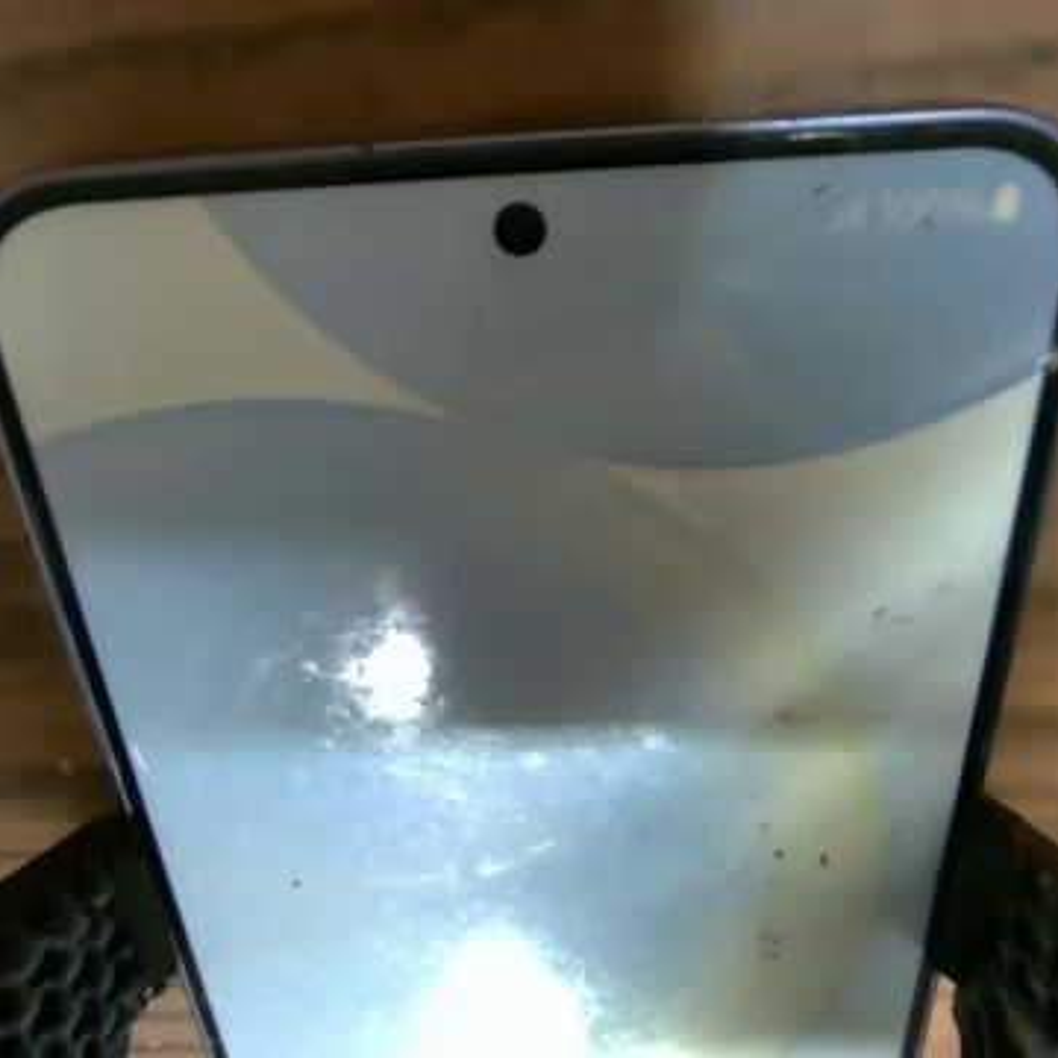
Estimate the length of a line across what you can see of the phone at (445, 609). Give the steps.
True size ~ 7.7 cm
Opposite edges: (64, 632), (1024, 575)
Size in the image = sqrt((1024 - 64)**2 + (632 - 575)**2) = 962 px
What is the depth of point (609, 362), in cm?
6.7
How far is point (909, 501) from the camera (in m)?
0.071
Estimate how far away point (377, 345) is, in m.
0.066
